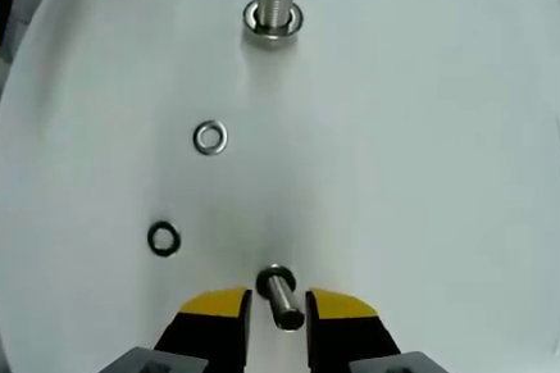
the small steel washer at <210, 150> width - 1.9cm
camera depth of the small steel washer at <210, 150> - 14.4cm
